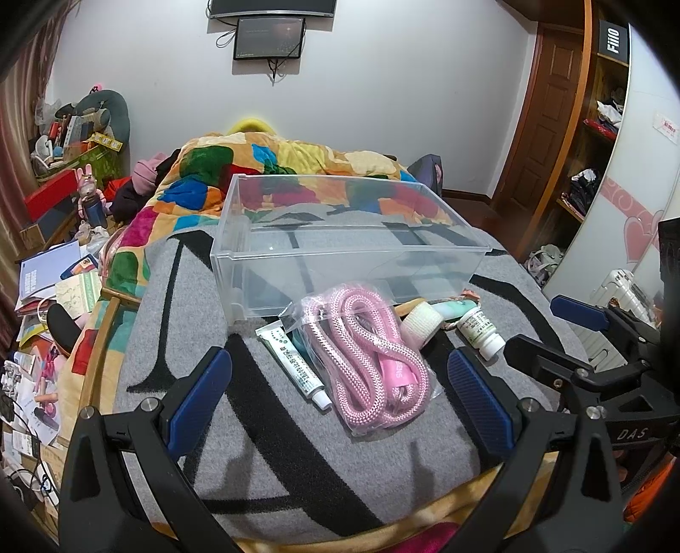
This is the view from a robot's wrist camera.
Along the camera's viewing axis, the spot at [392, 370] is 6.9 inches out.
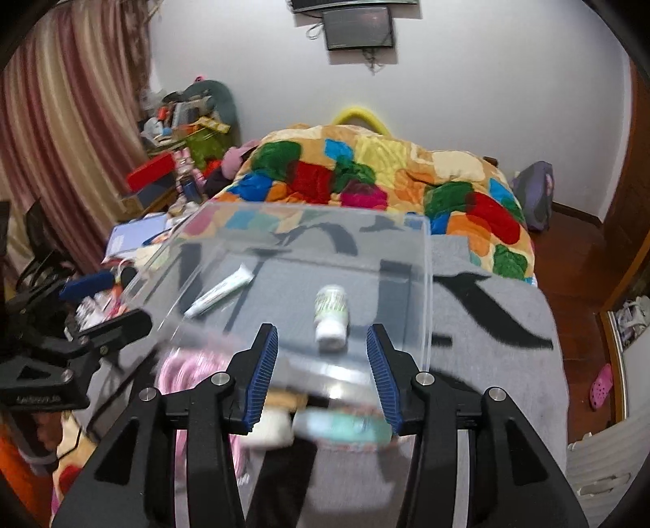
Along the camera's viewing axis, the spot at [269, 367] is 3.7 inches out.
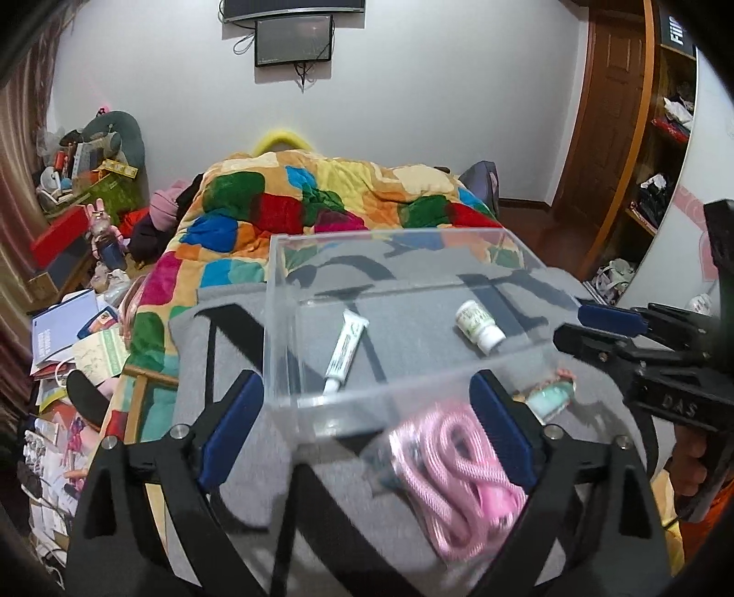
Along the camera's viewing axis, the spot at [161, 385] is 12.1 inches out.
